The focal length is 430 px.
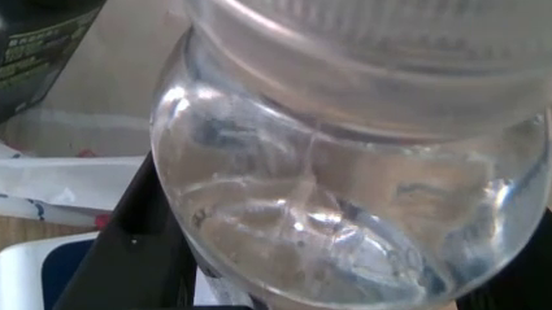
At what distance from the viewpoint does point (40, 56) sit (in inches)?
7.58

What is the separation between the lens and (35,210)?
201mm

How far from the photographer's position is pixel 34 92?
23.1 centimetres

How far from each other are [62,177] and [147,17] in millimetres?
188

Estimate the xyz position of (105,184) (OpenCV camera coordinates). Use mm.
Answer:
(-76, 13, 189)

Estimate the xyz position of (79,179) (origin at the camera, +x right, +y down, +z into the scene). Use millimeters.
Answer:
(-84, 10, 182)

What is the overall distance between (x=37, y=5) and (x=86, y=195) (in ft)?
0.264

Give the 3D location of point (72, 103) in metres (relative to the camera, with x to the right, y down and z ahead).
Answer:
(-0.130, -0.033, 0.266)

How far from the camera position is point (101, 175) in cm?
18.8

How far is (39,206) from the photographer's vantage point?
0.659ft

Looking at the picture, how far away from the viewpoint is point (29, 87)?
21.6 centimetres

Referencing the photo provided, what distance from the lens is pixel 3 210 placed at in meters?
0.197

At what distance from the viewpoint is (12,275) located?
162 mm

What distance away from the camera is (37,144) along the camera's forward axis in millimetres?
242
